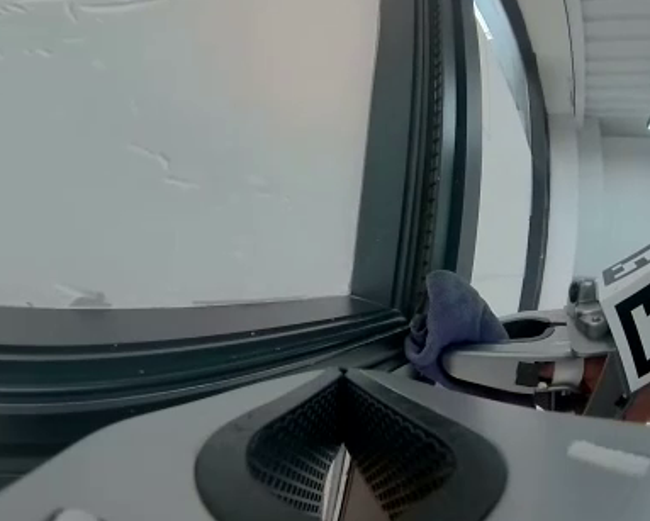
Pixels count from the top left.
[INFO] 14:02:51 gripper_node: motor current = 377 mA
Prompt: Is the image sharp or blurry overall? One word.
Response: Blurry

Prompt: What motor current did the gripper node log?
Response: The gripper node logged a motor current of 377 mA.

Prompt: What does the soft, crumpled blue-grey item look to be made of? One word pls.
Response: Fabric

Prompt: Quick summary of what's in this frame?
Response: A wrist-view shot of a dark-framed, pale panel with a blue-grey cloth held near the frame's corner and part of a black-and-white marker at the right edge.

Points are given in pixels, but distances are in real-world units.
Prompt: Please determine how far apart the spot at pixel column 426, row 316 and the spot at pixel column 316, row 182 are. Round it.
Response: approx. 15 centimeters

Prompt: What is the true 3D distance from the cloth at column 459, row 316 to the spot at pixel column 231, row 248? Round it.
Response: approx. 18 centimeters

